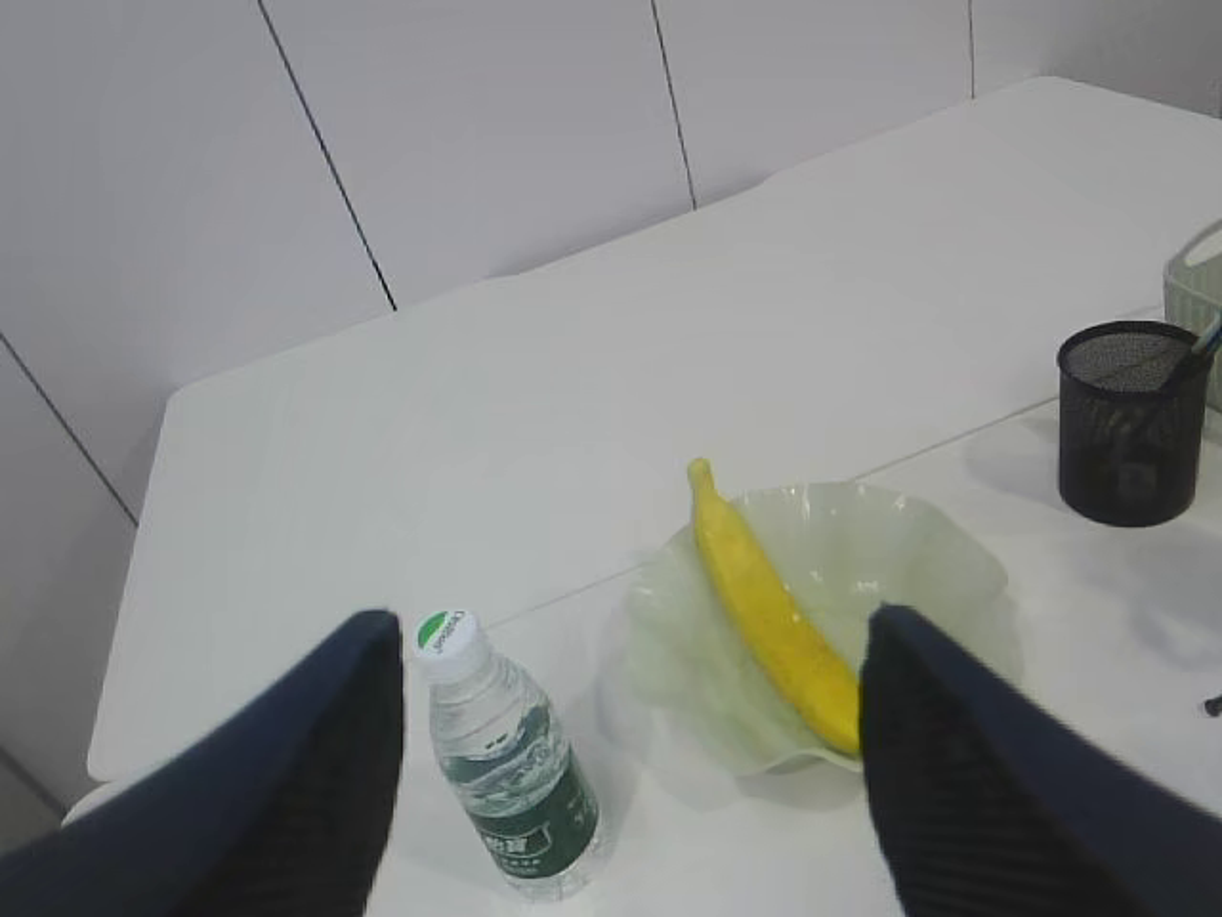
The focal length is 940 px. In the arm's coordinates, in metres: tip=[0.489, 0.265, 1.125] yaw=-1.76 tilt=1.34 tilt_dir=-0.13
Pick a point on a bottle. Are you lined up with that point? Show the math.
Bottle: at (506, 759)
Where the gripper would land if lowered vertically: below the image
Offset right in the image: about -0.107 m
Offset up in the image: about 0.185 m
Image right, in the arm's axes = (cos(yaw), sin(yaw)) = (cos(-1.76), sin(-1.76)) = (-0.188, -0.982)
Image up, in the arm's axes = (-sin(yaw), cos(yaw)) = (0.982, -0.188)
Move = offset right * image right + offset up * image up = -0.107 * (-0.188, -0.982) + 0.185 * (0.982, -0.188) = (0.202, 0.070) m
Goal = tip + move = (0.489, 0.265) + (0.202, 0.070) = (0.691, 0.335) m
Distance to move = sqrt(0.202^2 + 0.070^2) = 0.214 m
Lined up (within 0.02 m)? 0.214 >= 0.02, so no
